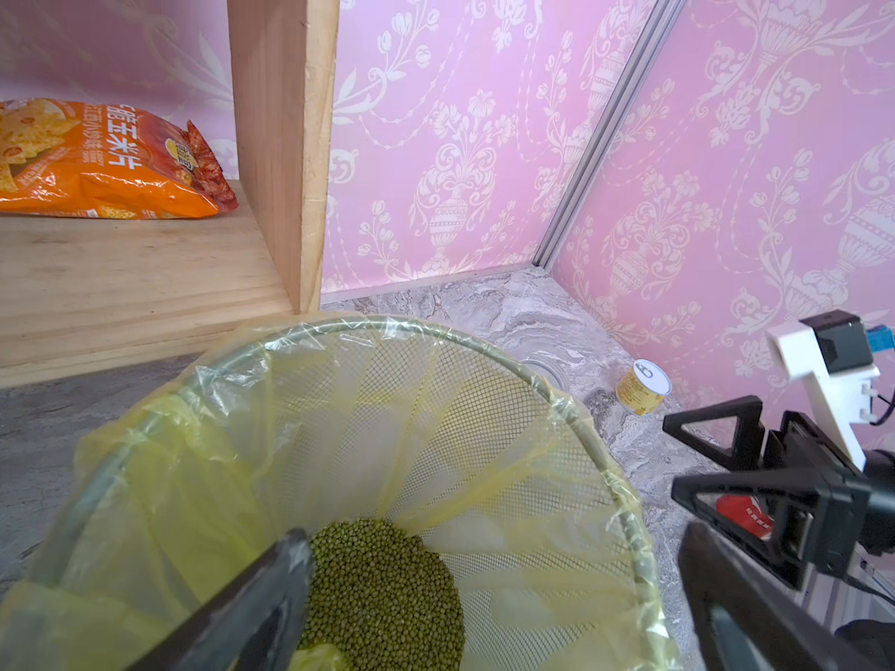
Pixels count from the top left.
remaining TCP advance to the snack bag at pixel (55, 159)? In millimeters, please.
206
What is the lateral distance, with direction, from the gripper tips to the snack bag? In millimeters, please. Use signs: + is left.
+292
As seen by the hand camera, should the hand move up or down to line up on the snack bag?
up
